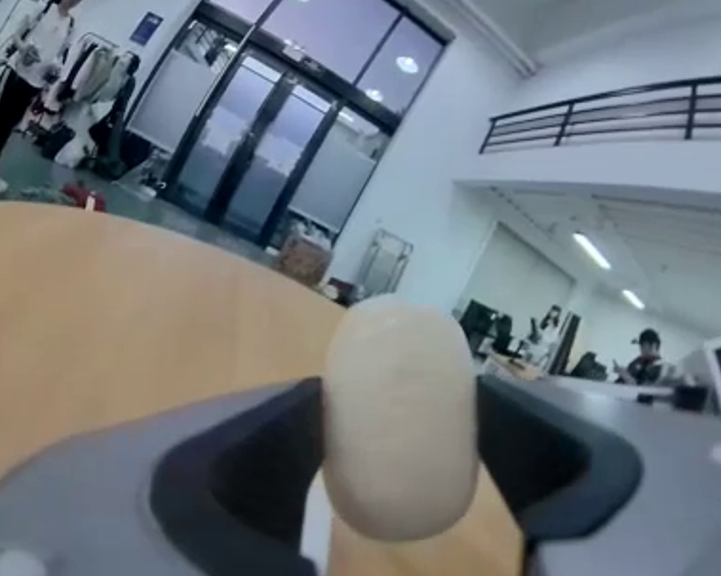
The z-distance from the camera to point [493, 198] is 382.4 cm.
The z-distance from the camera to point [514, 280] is 458.0 cm.
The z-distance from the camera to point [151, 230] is 59.8 cm.
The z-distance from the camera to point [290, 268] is 322.0 cm.
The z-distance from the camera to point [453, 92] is 311.5 cm.
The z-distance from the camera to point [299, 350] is 51.8 cm.
